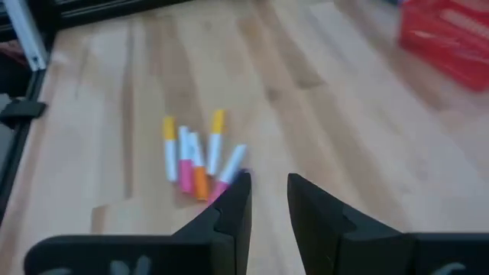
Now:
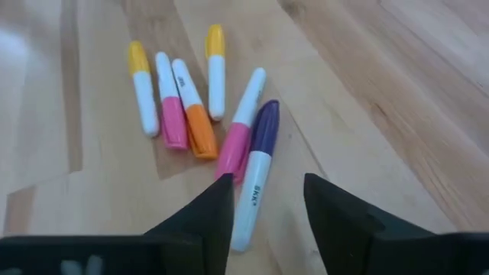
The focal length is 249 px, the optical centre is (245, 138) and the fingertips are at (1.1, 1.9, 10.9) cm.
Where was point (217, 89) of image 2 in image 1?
[213, 157]
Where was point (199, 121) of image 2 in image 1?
[200, 177]
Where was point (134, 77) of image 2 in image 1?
[165, 142]
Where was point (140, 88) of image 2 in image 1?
[168, 151]
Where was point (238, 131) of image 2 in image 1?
[221, 187]
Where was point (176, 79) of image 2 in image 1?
[190, 148]
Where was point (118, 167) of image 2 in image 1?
[152, 199]
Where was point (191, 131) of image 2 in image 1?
[195, 183]
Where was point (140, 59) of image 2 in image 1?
[169, 131]
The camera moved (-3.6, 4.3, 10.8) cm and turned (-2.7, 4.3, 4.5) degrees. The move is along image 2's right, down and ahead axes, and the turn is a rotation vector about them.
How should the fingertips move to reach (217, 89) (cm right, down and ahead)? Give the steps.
In image 1: (213, 157)
Lens distortion: small
With the camera's turn undone = (213, 157) rotated by (2.7, -4.3, -4.5) degrees = (195, 149)
Parallax in y = 149 - 89 = 60 px
Pixels from centre = 149 - 138 = 11 px
Depth = (focal length * move down - pixels from centre * move ahead) / parallax = (249 * 4.3 - 11 * 10.8) / 60 = (1070.7 - 118.8) / 60 = 951.9 / 60 = 15.9 cm
Right of the camera = (x - centre x) * depth / focal length = (217 - 245) * 15.9 / 249 = -1.8 cm
Down from the camera = (y - centre y) * depth / focal length = (89 - 138) * 15.9 / 249 = -3.1 cm
Offset = (right, down, depth) - fingertips = (-1.8, -3.1, 15.9) - (1.1, 1.9, 10.9) = (-2.9, -5.0, 5.0) cm
If I closed now, would that point be between the fingertips? no
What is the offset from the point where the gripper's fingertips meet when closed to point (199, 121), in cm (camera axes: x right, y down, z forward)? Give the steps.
In image 1: (200, 177)
Lens distortion: small
With the camera's turn undone = (200, 177) rotated by (2.7, -4.3, -4.5) degrees = (184, 170)
Parallax in y = 170 - 121 = 49 px
Pixels from centre = 170 - 138 = 32 px
Depth = (focal length * move down - pixels from centre * move ahead) / parallax = (249 * 4.3 - 32 * 10.8) / 49 = (1070.7 - 345.6) / 49 = 725.1 / 49 = 14.8 cm
Right of the camera = (x - centre x) * depth / focal length = (199 - 245) * 14.8 / 249 = -2.7 cm
Down from the camera = (y - centre y) * depth / focal length = (121 - 138) * 14.8 / 249 = -1.0 cm
Offset = (right, down, depth) - fingertips = (-2.7, -1.0, 14.8) - (1.1, 1.9, 10.9) = (-3.8, -2.9, 3.9) cm
If I closed now, would that point be between the fingertips? no
